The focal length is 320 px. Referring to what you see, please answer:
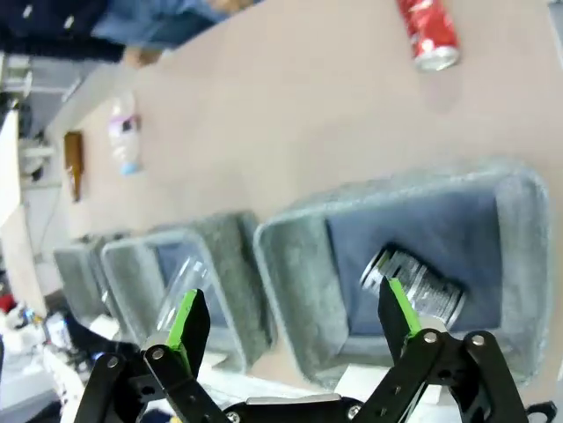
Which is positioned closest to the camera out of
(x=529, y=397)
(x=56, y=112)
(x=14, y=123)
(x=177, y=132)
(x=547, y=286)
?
(x=547, y=286)

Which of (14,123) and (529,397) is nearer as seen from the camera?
(529,397)

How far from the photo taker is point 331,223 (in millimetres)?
399

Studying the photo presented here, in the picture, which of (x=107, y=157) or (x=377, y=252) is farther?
(x=107, y=157)

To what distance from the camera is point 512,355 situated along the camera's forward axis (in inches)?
10.98

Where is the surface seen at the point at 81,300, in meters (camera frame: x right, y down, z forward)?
(-0.563, 0.228, 0.761)

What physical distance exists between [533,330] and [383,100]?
0.31m

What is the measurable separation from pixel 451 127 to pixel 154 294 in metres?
0.59

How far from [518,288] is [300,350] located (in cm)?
27.0

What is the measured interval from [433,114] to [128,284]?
0.58 metres

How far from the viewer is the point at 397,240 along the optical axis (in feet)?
1.18

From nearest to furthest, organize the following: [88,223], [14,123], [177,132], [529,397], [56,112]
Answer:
[529,397] < [177,132] < [88,223] < [14,123] < [56,112]

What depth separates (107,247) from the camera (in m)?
0.51

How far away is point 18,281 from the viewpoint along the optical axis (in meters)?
1.63

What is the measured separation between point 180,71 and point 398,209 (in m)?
0.43

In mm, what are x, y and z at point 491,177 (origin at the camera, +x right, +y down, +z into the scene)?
(161, -32, 208)

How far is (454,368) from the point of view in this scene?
8.9cm

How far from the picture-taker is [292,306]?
0.38 m

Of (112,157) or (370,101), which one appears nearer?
(370,101)

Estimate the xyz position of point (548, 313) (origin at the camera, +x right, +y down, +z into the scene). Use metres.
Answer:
(0.233, 0.082, 0.200)

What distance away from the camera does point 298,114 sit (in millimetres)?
406

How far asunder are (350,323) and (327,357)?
56mm

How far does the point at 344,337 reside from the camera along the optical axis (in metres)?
0.41
